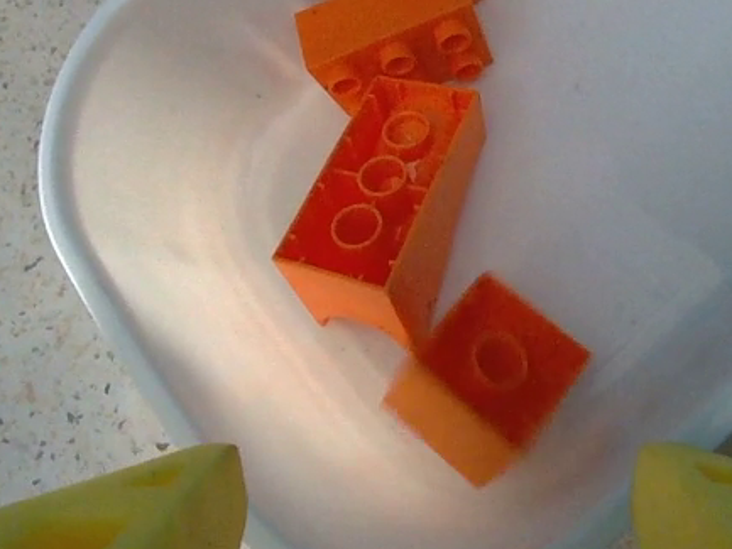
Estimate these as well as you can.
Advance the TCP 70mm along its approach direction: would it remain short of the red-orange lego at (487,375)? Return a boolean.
false
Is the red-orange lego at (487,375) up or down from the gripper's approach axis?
down
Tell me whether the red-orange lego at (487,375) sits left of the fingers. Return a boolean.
false
